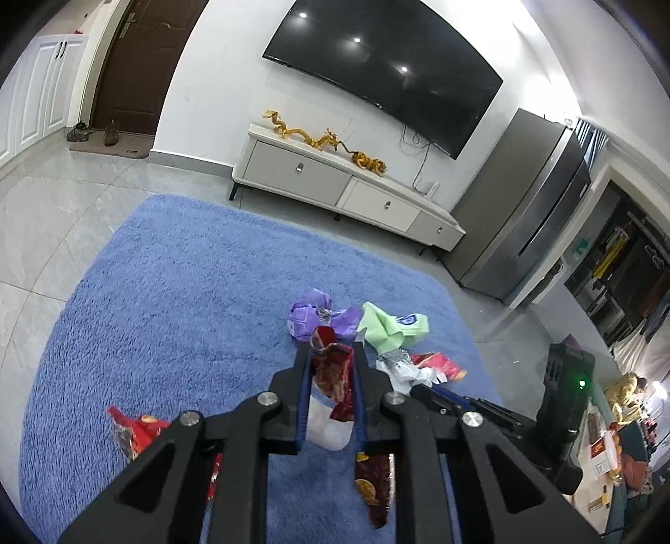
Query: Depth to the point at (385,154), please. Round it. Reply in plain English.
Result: The point at (385,154) lies at roughly 64 inches from the camera.
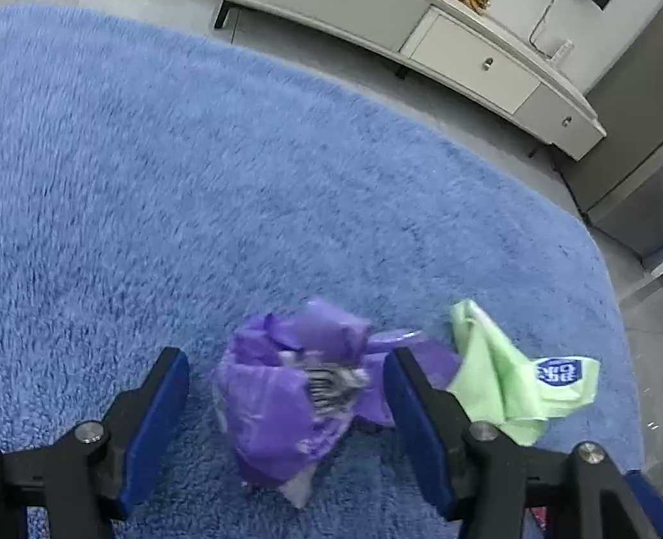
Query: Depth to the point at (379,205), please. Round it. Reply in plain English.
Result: The point at (379,205) lies at roughly 8 inches from the camera.
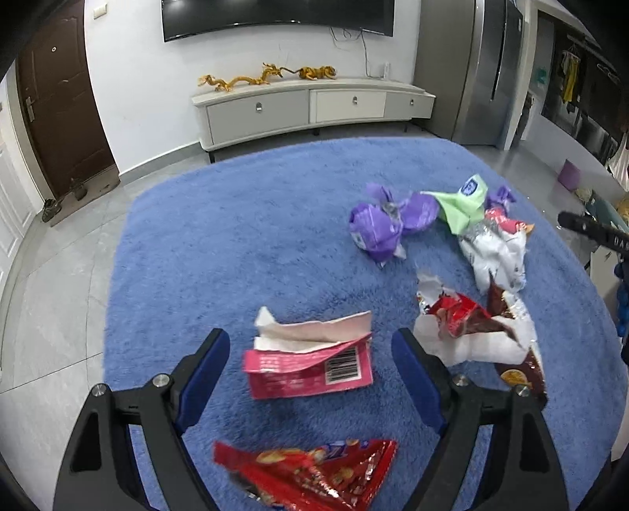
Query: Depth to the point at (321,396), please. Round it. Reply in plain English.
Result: The point at (321,396) lies at roughly 5 inches from the camera.
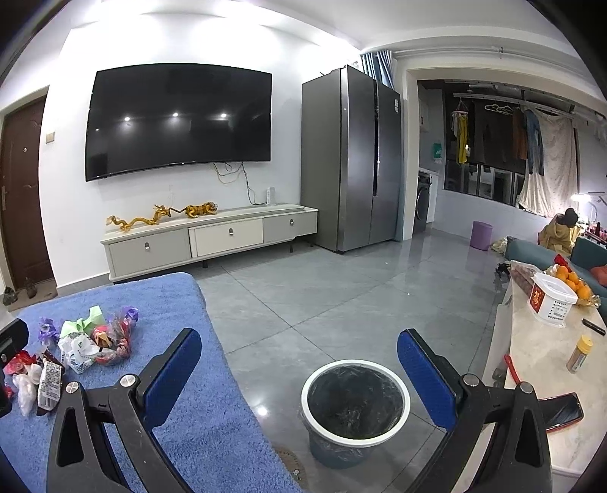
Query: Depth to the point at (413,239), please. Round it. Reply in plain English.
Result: The point at (413,239) lies at roughly 108 inches from the camera.
